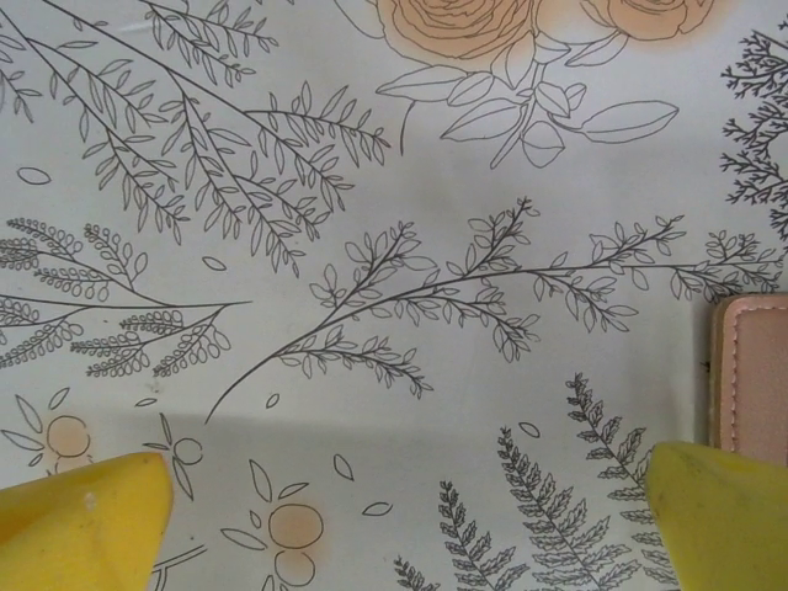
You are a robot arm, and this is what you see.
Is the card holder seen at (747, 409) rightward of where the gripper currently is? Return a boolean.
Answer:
True
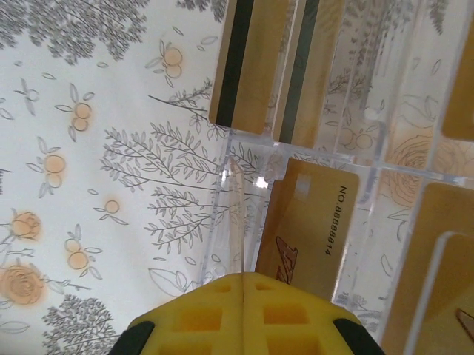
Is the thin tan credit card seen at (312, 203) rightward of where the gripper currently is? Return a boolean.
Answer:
True
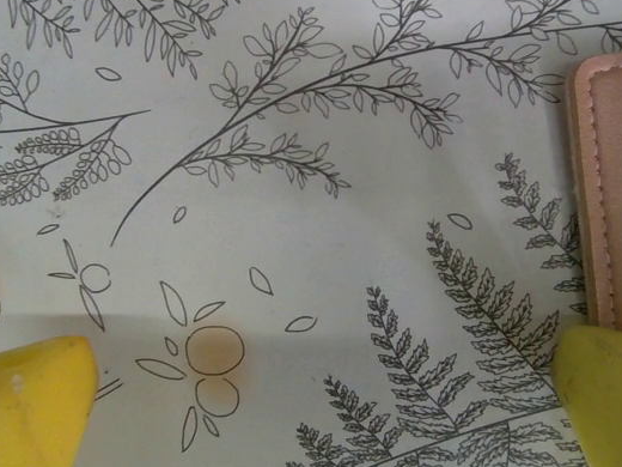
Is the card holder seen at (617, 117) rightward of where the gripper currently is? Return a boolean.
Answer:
True
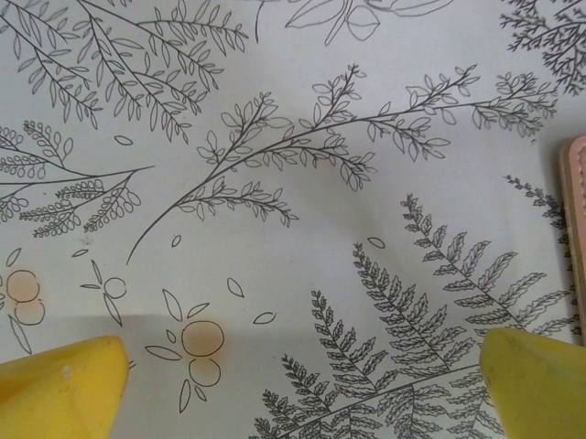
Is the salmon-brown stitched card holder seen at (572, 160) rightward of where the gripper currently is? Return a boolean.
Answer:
True
